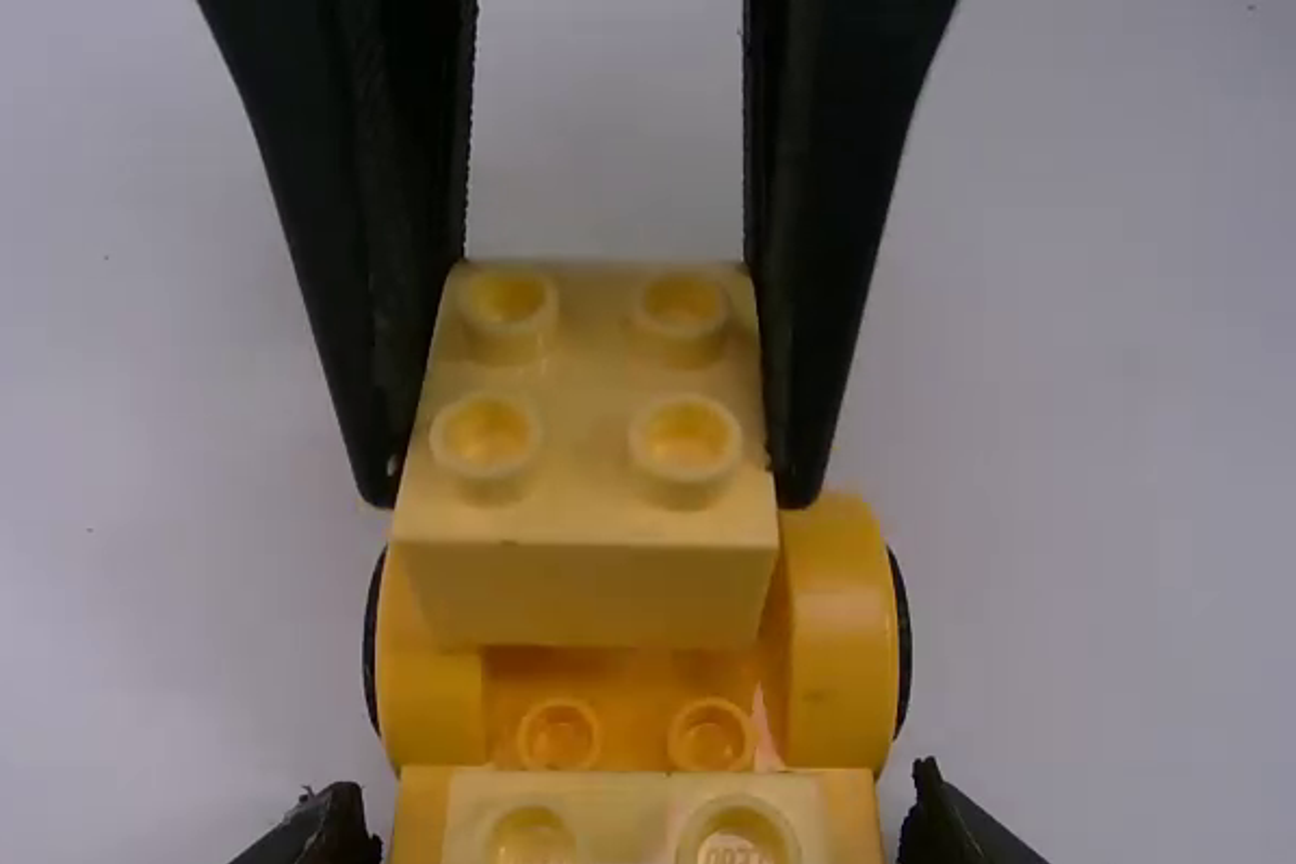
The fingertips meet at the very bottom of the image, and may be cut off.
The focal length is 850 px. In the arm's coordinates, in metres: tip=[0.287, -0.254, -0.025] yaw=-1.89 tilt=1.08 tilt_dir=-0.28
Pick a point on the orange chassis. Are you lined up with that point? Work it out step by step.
Orange chassis: pixel (857, 631)
Going straight down, the gripper lands at: (625, 834)
Offset right in the image ≈ 0.026 m
Offset up in the image ≈ 0.015 m
Image right, in the arm's axes = (cos(yaw), sin(yaw)) = (cos(-1.89), sin(-1.89)) = (-0.314, -0.949)
Image up, in the arm's axes = (-sin(yaw), cos(yaw)) = (0.949, -0.314)
Move = offset right × image right + offset up × image up = 0.026 × (-0.314, -0.949) + 0.015 × (0.949, -0.314) = (0.006, -0.029) m
New position = tip + move = (0.287, -0.254) + (0.006, -0.029) = (0.293, -0.283) m
Distance to move = √(0.006² + (-0.029)²) = 0.030 m
Lined up (within 0.02 m)? 0.030 ≥ 0.02, so no
